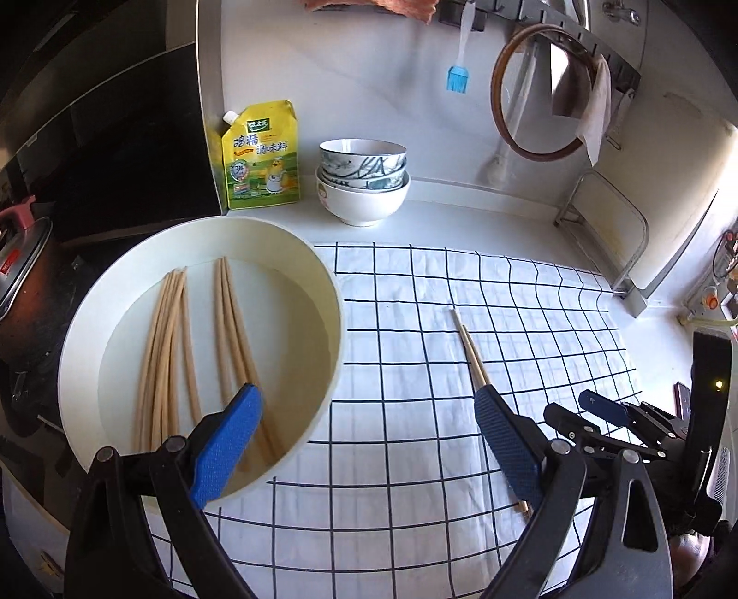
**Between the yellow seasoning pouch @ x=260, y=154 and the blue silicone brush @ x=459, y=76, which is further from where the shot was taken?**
the yellow seasoning pouch

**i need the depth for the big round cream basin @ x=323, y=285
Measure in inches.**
9.6 in

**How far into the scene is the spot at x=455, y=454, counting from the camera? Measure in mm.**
218 mm

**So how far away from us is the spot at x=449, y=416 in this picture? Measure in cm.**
24.0 cm

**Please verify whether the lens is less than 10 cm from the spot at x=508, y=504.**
no

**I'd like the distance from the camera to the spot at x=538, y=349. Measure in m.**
0.298 m

